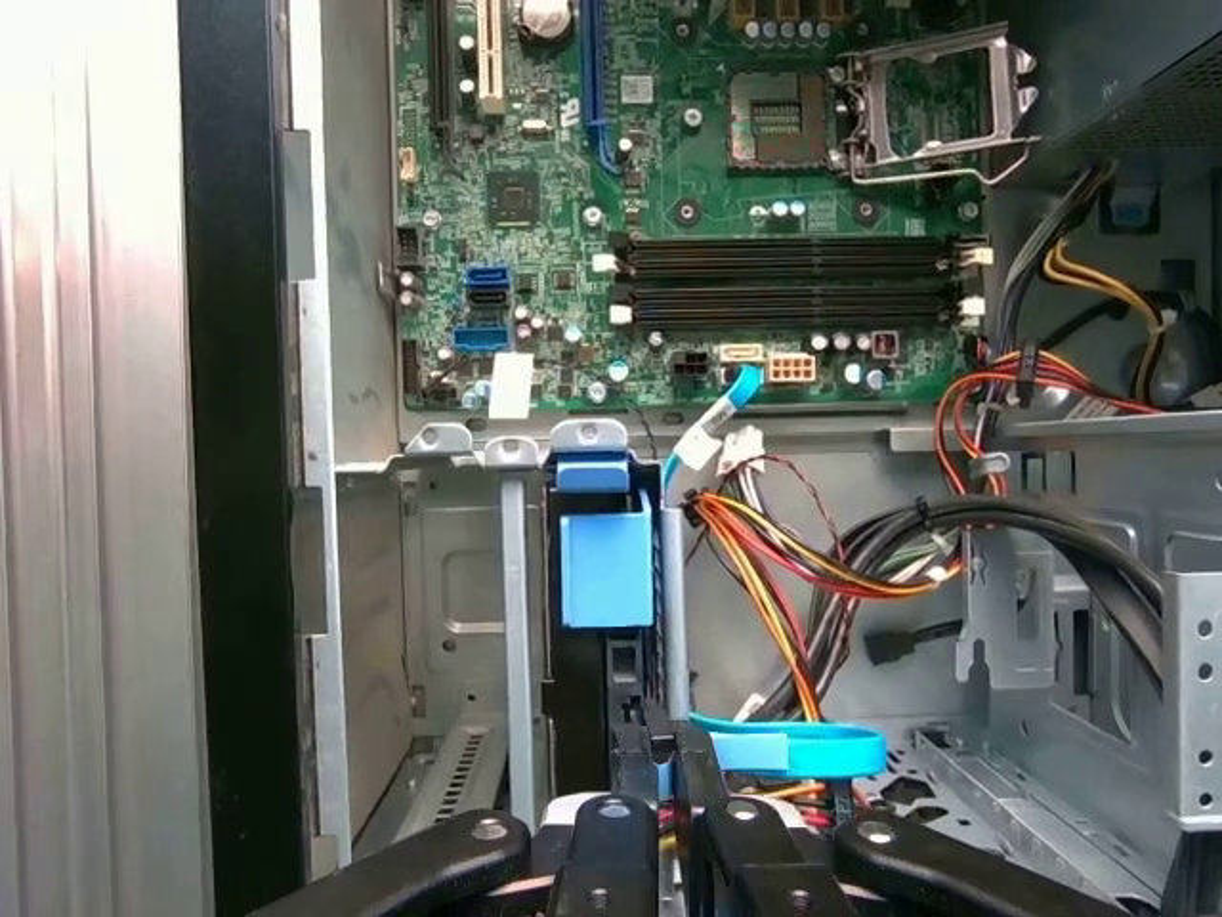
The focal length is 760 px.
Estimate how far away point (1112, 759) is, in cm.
24.5
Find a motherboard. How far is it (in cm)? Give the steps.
Pixel: (634, 209)
Edge pixels: (398, 205), (980, 205)
Apparent span = 980 − 398 = 582 px
Physical span ≈ 24.1 cm
Distance = focal length × physical span / apparent span = 760 × 24.1 / 582 = 31.5 cm
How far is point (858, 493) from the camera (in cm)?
32.9
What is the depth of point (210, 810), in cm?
15.6
